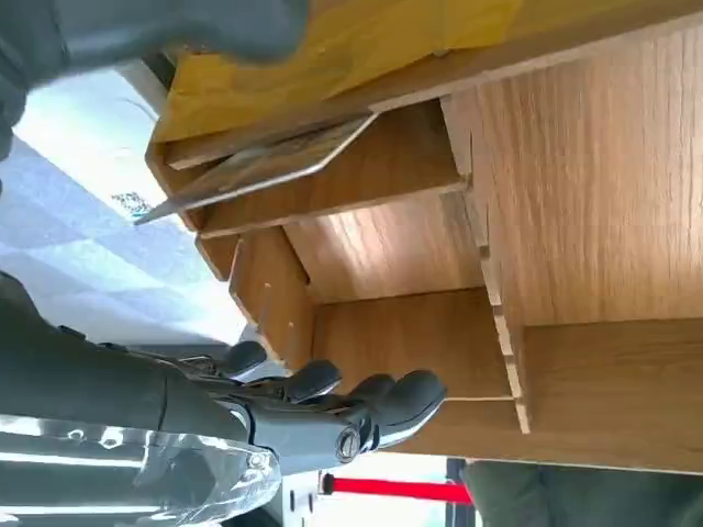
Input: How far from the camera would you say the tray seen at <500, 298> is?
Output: 16 cm
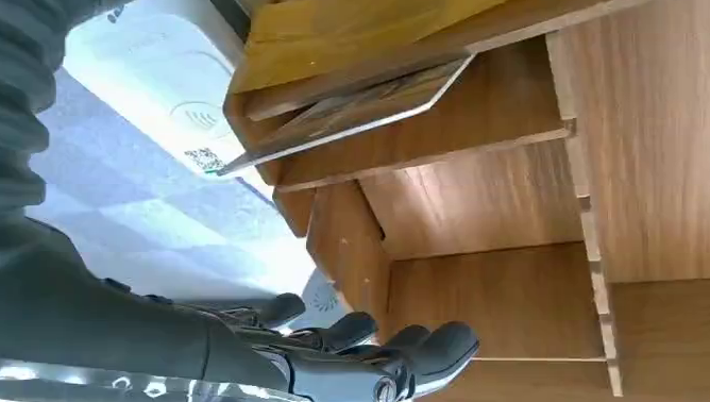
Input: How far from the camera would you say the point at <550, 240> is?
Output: 21 cm
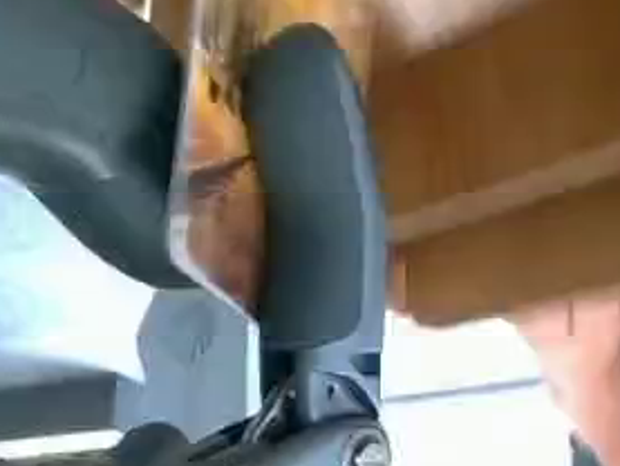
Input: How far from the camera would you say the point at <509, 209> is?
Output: 23 cm
